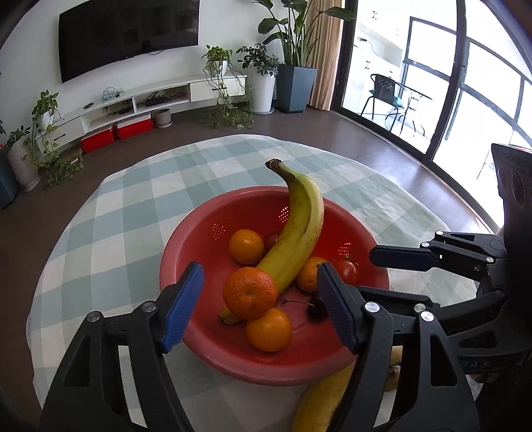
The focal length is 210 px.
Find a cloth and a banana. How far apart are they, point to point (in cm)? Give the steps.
Cloth: at (104, 261), depth ≈ 19.4 cm
Banana: at (285, 260), depth ≈ 17.4 cm
Gap in the image plane ≈ 21.4 cm
Depth gap = 19.4 - 17.4 = 2.0 cm
Straight-line distance = √(gap in the image plane² + depth gap²) = √(21.4² + 2.0²) = 21.5 cm
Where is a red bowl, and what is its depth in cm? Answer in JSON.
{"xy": [315, 353], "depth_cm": 12.1}
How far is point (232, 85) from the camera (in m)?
1.565
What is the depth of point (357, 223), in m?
0.194
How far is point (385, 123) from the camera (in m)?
2.075
